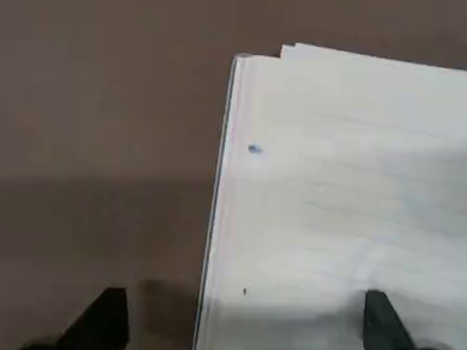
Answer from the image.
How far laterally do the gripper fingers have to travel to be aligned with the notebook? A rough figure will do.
Right: 7 cm.
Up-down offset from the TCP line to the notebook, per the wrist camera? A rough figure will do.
Up: 4 cm.
